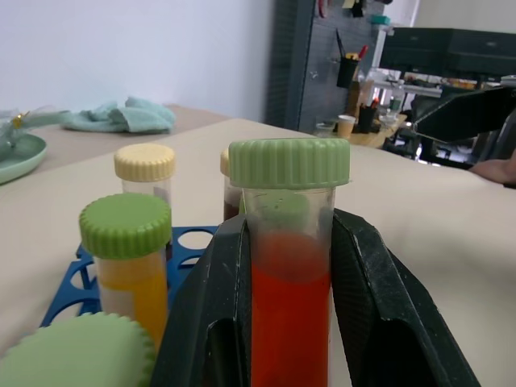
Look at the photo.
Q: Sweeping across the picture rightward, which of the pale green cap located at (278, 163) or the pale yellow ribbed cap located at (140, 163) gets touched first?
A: The pale yellow ribbed cap.
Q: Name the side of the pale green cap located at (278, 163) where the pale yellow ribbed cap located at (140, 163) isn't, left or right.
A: Right.
